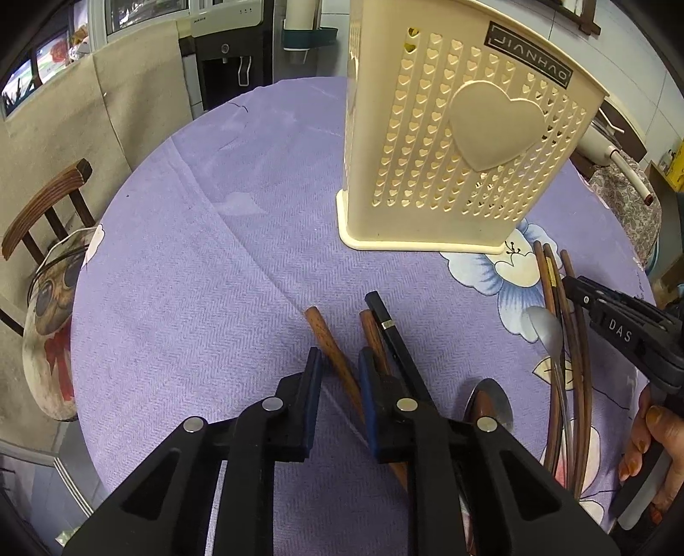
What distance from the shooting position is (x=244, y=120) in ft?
0.878

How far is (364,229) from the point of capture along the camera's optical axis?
15.9 centimetres

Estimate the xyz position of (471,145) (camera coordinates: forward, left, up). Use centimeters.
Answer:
(10.2, -6.3, 6.9)

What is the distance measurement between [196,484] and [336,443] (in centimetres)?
7.8

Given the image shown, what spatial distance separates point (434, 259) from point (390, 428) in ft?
0.423

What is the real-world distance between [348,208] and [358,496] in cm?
15.8

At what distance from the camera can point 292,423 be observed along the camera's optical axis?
0.229 feet

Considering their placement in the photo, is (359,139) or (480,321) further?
(480,321)

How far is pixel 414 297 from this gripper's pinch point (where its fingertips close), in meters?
0.058

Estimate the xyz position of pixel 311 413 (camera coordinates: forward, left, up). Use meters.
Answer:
(0.079, 0.010, -0.041)

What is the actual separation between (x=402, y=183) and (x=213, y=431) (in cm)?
13.7

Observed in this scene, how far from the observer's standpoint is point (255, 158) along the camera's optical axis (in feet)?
0.722

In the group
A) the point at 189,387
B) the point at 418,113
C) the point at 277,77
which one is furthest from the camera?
the point at 277,77

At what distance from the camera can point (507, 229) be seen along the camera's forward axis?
0.160 m

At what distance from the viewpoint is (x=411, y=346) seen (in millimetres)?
138

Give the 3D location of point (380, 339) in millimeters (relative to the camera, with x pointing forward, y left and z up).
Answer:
(136, -20, -27)

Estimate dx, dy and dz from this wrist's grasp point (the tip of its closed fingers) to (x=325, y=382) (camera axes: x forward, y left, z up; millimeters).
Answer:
(-6, 8, -12)

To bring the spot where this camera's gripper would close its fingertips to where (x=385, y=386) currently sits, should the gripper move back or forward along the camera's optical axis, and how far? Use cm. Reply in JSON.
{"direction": "back", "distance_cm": 4.1}

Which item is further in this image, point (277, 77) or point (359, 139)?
point (277, 77)

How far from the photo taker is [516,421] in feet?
0.376

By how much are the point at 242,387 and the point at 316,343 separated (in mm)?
46

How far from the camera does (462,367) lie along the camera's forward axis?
133mm

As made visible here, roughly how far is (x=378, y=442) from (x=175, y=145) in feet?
1.158

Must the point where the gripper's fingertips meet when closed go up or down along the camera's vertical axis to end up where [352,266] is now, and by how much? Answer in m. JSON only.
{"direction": "up", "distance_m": 0.048}

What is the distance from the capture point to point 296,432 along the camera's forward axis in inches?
2.60

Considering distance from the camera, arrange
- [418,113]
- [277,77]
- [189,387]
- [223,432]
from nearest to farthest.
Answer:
[223,432]
[418,113]
[189,387]
[277,77]

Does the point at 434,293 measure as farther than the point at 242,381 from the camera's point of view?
Yes
